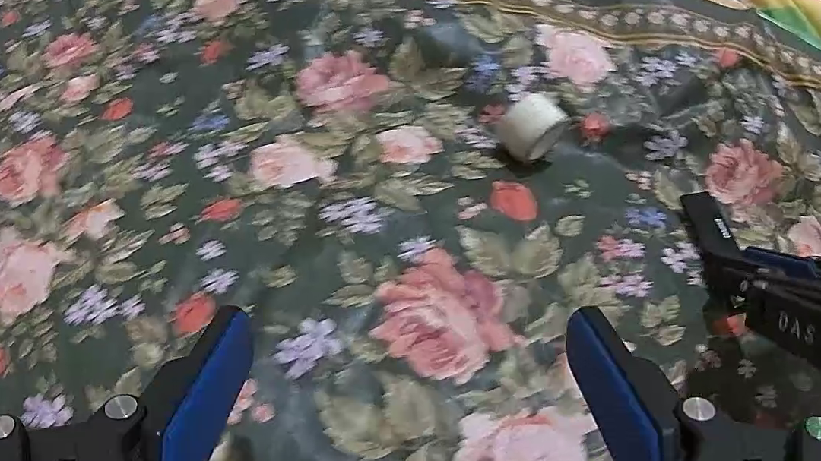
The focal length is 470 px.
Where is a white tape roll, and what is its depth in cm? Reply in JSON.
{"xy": [529, 130], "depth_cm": 24.5}
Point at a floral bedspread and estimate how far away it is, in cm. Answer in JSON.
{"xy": [162, 134], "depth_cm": 27.3}
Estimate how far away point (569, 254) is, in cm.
22.0
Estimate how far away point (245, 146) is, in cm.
26.8
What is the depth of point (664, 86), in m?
0.278
